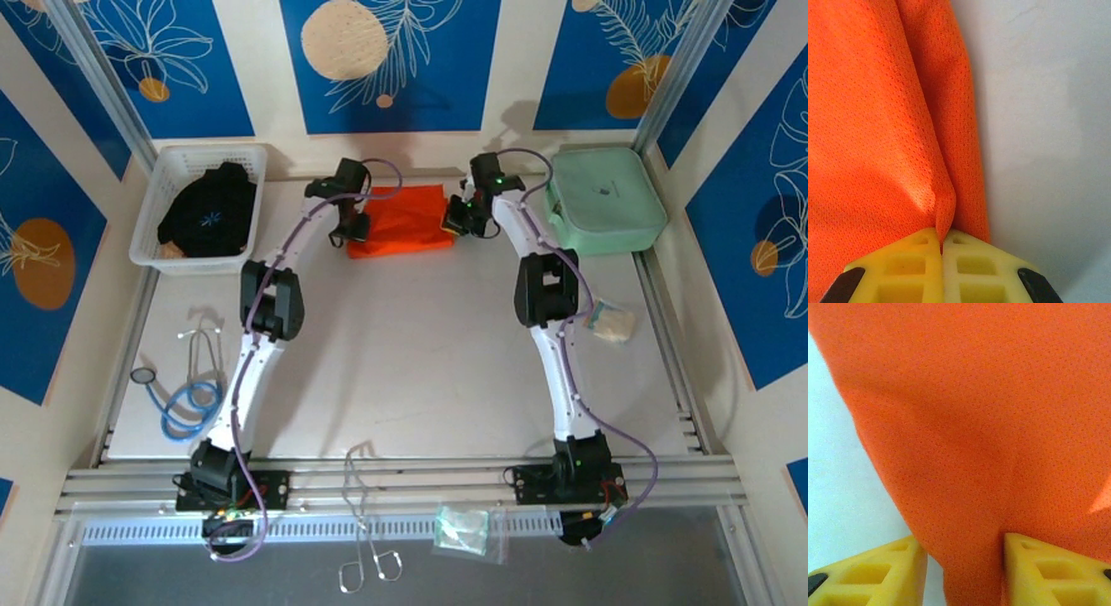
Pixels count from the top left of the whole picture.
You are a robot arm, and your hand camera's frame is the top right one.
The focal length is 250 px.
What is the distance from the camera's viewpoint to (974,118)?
0.280 ft

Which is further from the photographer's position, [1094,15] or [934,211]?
[934,211]

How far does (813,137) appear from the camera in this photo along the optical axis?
11.0 centimetres

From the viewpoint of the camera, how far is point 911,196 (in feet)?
0.312

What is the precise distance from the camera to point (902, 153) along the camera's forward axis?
9.0cm

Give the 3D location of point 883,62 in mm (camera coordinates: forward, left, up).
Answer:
(84, 27, 31)

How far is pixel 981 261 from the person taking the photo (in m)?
0.073

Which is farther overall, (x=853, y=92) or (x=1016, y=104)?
(x=853, y=92)

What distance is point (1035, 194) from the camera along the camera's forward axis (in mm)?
80

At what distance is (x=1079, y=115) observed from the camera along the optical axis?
0.233ft

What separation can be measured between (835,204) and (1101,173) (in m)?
0.110

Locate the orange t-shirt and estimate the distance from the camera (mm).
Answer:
(851, 126), 104 mm

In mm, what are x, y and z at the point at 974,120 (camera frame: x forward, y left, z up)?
(85, -5, 11)

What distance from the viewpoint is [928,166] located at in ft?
0.280

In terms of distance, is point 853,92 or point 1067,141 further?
point 853,92

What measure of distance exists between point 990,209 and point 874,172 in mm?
51

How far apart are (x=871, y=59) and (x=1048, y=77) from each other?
61mm
